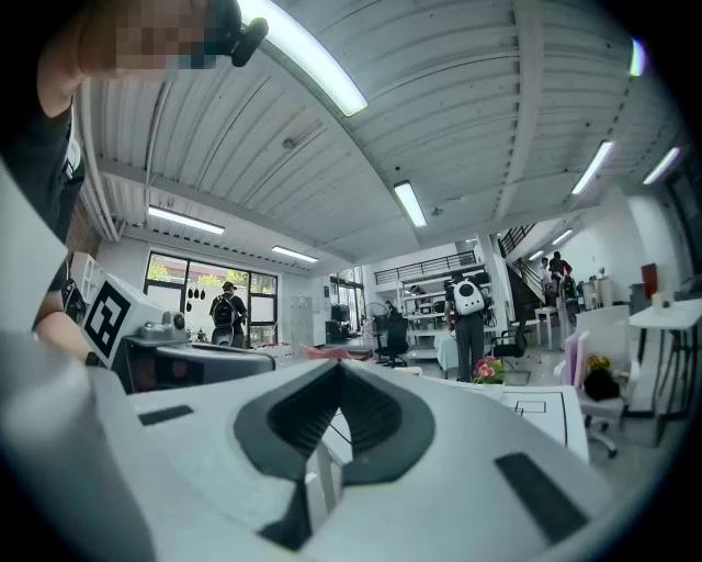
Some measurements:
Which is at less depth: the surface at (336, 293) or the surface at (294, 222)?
the surface at (294, 222)
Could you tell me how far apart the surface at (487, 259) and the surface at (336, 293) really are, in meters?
4.08 m
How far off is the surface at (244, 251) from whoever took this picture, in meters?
3.87 m
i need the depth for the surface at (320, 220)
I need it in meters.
2.90 m
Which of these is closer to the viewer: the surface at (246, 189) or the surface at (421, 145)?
the surface at (421, 145)
